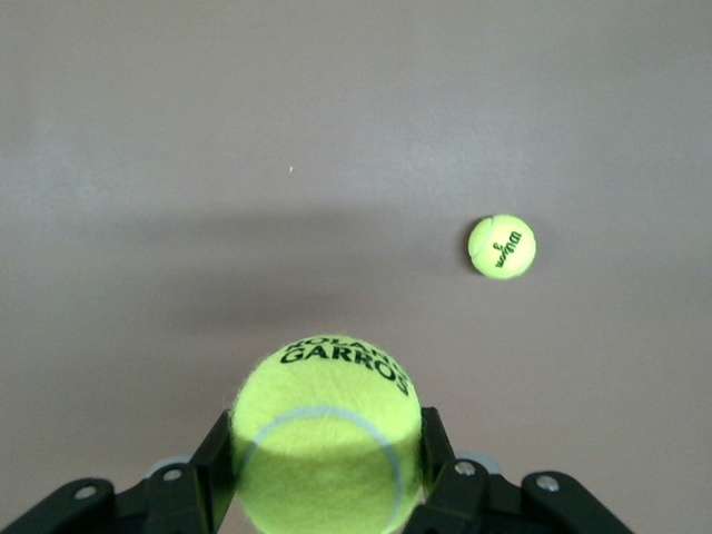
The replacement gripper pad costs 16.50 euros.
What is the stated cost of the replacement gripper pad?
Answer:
16.50 euros
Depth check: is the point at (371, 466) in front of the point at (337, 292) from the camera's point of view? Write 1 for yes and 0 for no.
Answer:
1
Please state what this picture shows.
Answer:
The picture shows a black gripper holding a yellow-green tennis ball above a plain grey surface on which a second tennis ball rests.
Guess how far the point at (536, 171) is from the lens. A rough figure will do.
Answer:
Close to 0.48 metres.
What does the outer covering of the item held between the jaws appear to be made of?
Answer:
Fuzzy felt
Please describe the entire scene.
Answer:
A black two-fingered gripper at the bottom of the view holds a tennis ball printed with the word "GARROS". Another tennis ball, bearing the word "Wilson", lies on the smooth grey surface towards the right. The rest of the surface is largely empty, with soft shadows and faint reflections.
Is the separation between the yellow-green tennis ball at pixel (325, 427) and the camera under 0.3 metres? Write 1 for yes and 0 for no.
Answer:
1
